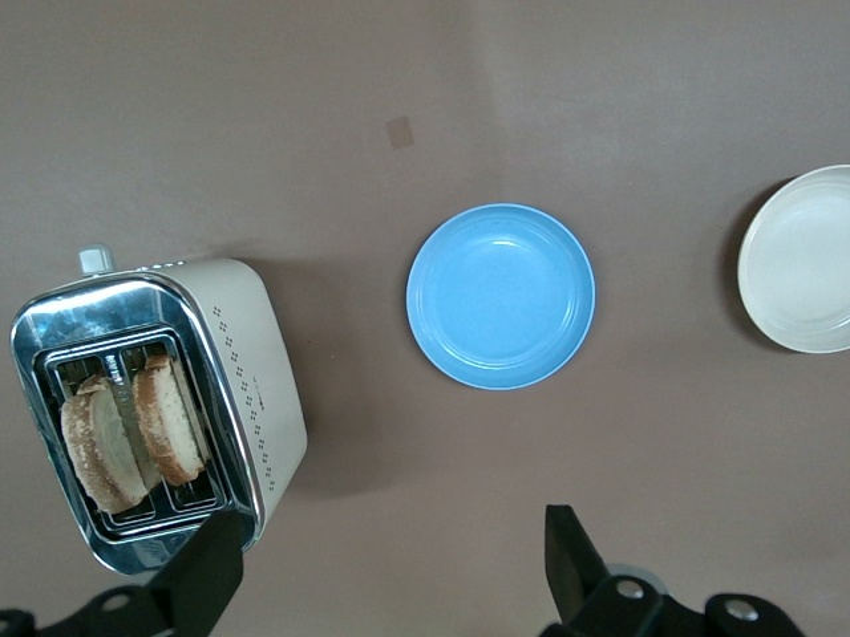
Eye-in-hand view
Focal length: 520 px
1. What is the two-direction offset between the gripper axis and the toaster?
Move the gripper 14.7cm left and 0.4cm up.
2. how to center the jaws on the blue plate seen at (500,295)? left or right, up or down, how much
Approximately 8.6cm right and 5.9cm up.
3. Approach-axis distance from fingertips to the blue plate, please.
39.8cm or so.
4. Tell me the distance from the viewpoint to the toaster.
46.9cm.
